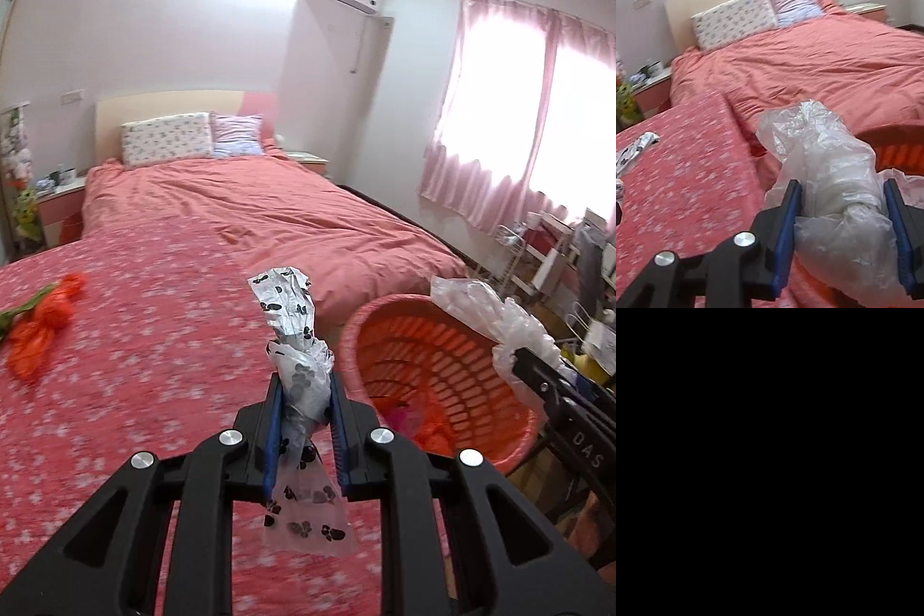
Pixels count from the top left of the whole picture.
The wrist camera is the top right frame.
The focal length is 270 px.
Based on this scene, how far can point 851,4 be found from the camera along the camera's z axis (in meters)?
2.459

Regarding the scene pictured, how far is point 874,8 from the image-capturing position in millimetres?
2170

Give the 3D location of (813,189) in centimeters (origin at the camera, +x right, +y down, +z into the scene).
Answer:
(1.8, 1.5, 11.2)

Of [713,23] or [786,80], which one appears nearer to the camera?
[786,80]

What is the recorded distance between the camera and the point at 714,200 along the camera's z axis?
1.046ft

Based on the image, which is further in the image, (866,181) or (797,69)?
(797,69)

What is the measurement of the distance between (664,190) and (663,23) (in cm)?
233.0

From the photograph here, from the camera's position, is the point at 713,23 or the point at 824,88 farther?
the point at 713,23

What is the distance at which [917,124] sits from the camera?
31.6 cm

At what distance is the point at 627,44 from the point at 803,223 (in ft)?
8.804

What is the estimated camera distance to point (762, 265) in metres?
0.076

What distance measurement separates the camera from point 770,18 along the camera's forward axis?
208.9 centimetres

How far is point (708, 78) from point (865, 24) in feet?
3.626

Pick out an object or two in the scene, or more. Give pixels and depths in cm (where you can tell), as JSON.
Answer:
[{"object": "bed", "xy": [844, 62], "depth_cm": 119.6}, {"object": "clear bag", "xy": [831, 182]}]

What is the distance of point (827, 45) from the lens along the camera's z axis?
148.5 cm

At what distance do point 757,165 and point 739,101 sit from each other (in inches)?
18.28

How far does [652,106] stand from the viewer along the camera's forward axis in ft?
7.099

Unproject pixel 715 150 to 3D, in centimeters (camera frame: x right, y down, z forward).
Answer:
(-8.1, -0.4, 40.2)
